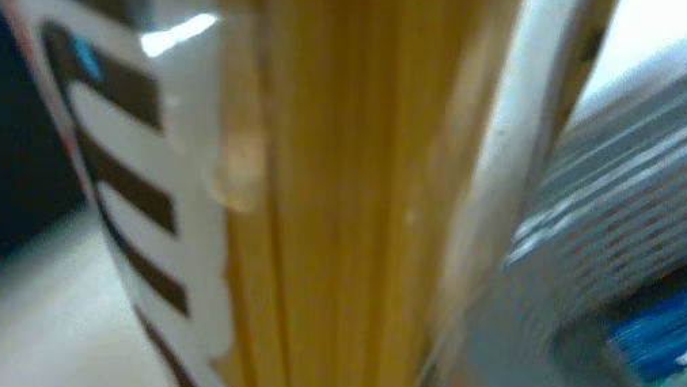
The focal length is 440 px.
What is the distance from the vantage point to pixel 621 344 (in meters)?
0.43

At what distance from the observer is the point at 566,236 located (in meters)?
0.40

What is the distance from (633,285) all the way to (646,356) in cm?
6.3

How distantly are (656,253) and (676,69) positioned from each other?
175 mm

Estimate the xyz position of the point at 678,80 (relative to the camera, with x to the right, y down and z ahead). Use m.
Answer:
(0.256, -0.087, 0.349)

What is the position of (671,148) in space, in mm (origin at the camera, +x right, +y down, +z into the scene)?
(265, -37, 371)

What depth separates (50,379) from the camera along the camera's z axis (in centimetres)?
47.5

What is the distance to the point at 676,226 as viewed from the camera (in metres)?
0.42

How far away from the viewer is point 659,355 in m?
0.42

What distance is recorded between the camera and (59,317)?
429 millimetres

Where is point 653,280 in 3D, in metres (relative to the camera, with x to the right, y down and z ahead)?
(0.299, 0.084, 0.447)

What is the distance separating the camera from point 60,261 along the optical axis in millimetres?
399

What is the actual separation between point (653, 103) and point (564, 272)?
6.38 inches

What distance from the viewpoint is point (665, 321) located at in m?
0.42

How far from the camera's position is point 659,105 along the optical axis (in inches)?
13.90
